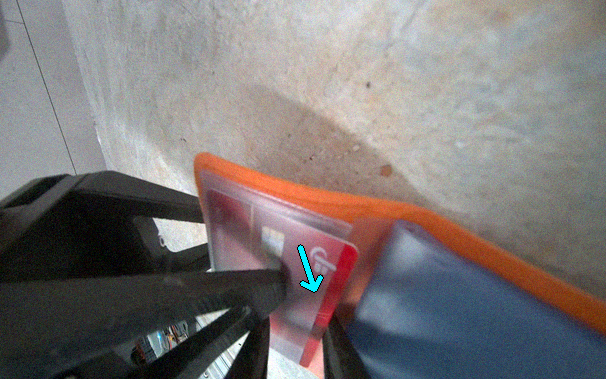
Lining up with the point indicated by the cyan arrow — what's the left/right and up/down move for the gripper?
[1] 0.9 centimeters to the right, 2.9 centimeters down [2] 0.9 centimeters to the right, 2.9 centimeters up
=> [2]
